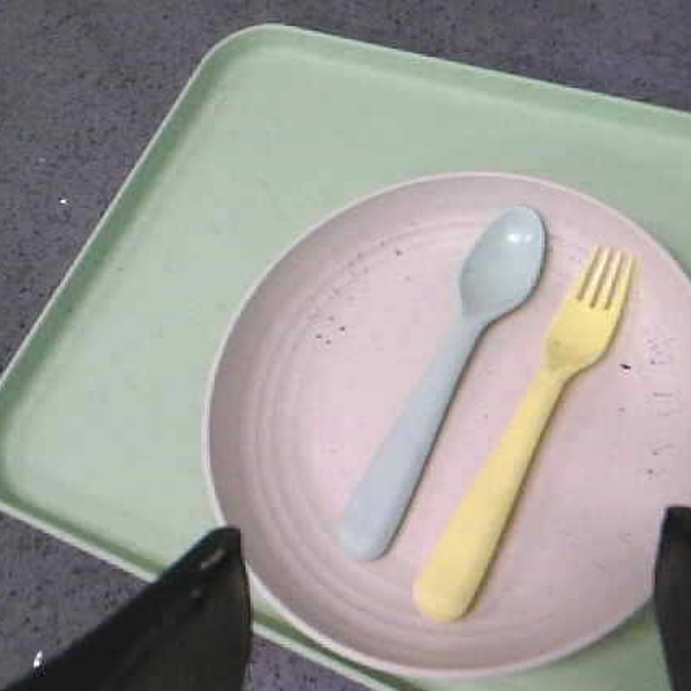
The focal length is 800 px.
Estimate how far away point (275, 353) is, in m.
0.35
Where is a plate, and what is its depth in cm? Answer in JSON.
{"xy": [338, 329], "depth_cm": 35.8}
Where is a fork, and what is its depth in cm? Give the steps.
Pixel: (581, 332)
Edges: (430, 618), (622, 253)
Apparent size = √((622 - 430)² + (618 - 253)²) = 412 px
True size ≈ 16.4 cm
Distance = focal length × true size / apparent size = 800 × 16.4 / 412 = 31.8 cm
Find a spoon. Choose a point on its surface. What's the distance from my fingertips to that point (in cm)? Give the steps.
Where the fingertips would meet: at (464, 578), depth ≈ 11.7 cm
Spoon: at (501, 270), depth ≈ 34.9 cm
Ahead = object depth - fingertip depth = 34.9 - 11.7 = 23.2 cm
Right of the fingertips ≈ 2.2 cm
Down from the fingertips ≈ -7.0 cm
Total distance = √(ahead² + right² + down²) = √(23.2² + 2.2² + (-7.0)²) = 24.3 cm
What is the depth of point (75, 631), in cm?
32.6
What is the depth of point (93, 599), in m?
0.33
